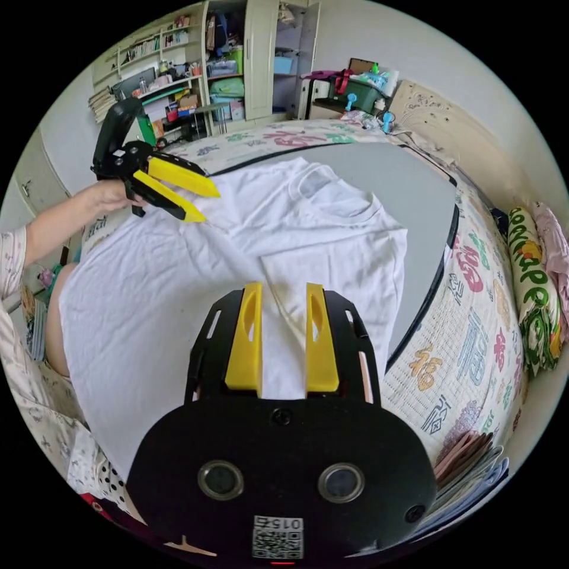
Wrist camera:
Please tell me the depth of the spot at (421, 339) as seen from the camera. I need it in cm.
I'd estimate 21.4 cm.
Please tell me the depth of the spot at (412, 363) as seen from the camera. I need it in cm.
I'd estimate 20.0 cm.
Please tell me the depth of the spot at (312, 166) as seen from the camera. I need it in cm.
I'd estimate 34.5 cm.
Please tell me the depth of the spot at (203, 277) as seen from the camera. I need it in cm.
I'd estimate 22.8 cm.
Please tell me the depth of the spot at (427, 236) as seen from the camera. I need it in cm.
I'd estimate 29.2 cm.
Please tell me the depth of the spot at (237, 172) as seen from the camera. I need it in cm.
I'd estimate 34.2 cm.
